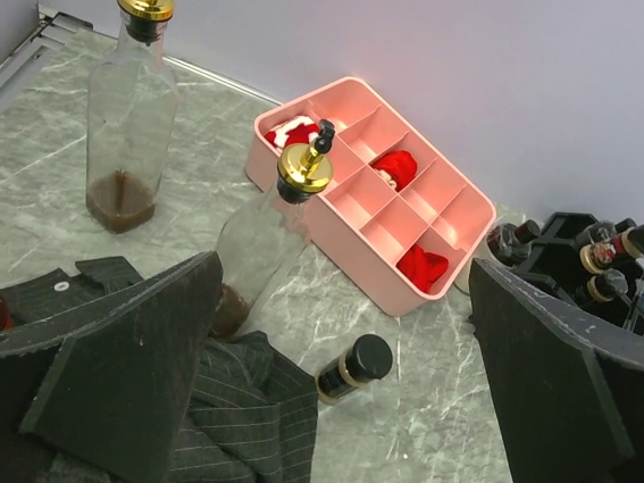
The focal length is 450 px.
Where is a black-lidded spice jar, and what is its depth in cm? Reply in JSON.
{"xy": [367, 363], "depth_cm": 39.6}
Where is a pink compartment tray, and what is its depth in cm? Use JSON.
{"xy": [357, 233], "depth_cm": 50.7}
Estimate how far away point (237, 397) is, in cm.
33.9
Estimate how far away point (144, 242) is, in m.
0.47
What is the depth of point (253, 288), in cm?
36.8
